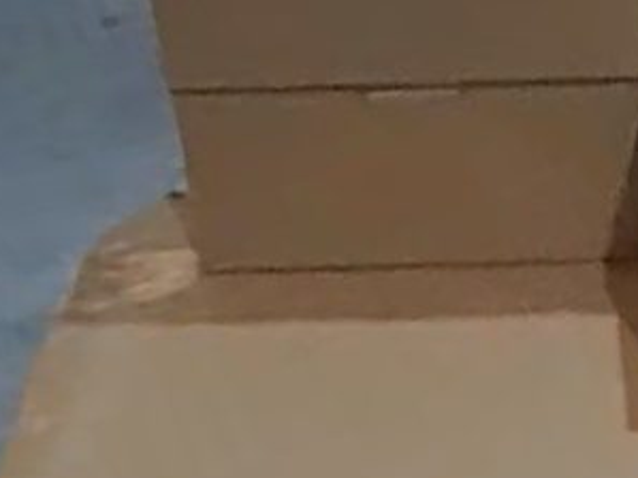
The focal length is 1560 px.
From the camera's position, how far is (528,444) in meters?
0.673

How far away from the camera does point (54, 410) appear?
2.279 feet

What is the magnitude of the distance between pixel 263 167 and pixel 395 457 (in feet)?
0.500

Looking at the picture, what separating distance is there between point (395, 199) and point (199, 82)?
10.6 cm

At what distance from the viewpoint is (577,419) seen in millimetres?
667

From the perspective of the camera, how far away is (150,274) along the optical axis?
782mm

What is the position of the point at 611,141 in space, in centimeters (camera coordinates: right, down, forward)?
(13.3, -4.4, 70.4)

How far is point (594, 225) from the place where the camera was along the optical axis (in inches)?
28.71

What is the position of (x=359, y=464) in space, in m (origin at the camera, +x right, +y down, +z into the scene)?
(0.018, 0.098, 0.694)

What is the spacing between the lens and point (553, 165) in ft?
2.340

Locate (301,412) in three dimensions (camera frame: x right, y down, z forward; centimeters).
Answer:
(-0.7, 7.6, 70.3)

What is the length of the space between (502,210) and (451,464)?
0.123 m

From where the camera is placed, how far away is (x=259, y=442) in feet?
2.312

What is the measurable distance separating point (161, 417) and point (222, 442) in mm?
29

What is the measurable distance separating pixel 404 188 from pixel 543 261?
7.6 cm

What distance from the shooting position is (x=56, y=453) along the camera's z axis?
68.7 cm

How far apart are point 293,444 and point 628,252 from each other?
18.2 centimetres

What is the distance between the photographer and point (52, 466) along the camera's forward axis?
2.243 feet
